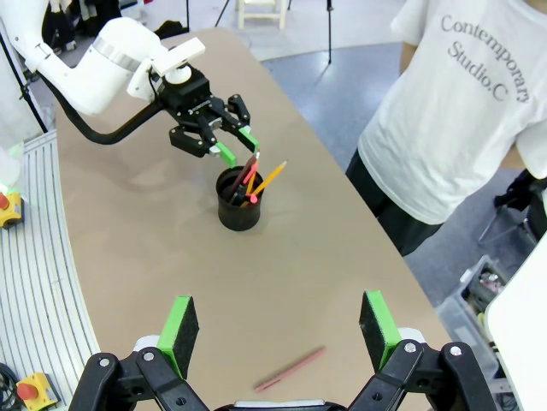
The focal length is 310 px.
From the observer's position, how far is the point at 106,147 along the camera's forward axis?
2.132 feet

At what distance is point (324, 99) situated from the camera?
7.152 ft

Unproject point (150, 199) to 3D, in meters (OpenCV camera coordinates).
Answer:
(-0.251, -0.028, 0.603)

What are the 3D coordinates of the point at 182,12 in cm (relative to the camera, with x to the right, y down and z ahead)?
(-94.1, -206.8, 264.4)

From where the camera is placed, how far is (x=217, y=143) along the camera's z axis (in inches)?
18.85

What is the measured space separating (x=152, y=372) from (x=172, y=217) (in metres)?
0.528

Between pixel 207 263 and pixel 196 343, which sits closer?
pixel 196 343

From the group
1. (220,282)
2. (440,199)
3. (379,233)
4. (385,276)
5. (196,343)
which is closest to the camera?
(196,343)

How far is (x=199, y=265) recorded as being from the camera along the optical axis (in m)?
0.551

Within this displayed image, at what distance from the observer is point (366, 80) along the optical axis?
2.362 m

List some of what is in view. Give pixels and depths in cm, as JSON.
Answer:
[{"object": "holder", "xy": [237, 206], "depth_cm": 51.5}, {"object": "loose pen", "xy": [290, 368], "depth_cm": 48.1}]

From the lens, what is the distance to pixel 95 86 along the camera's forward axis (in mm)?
405

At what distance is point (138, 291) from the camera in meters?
0.515

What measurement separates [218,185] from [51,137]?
71.6 cm

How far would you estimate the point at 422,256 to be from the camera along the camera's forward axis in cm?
166.3

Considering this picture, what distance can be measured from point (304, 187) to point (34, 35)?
2.001ft

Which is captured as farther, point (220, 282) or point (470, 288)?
point (470, 288)

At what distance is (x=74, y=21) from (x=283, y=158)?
11.032ft
